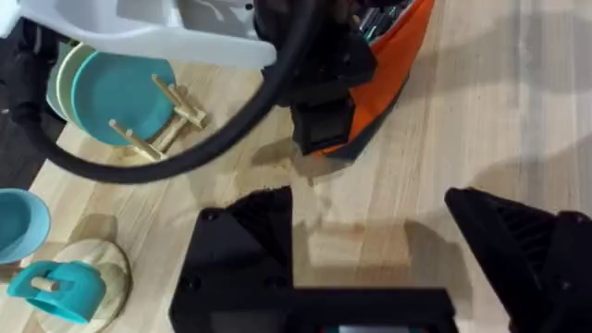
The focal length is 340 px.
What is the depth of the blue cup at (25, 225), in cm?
26.7
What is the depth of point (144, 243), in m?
0.367
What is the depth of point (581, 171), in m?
0.331
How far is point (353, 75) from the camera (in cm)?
20.2
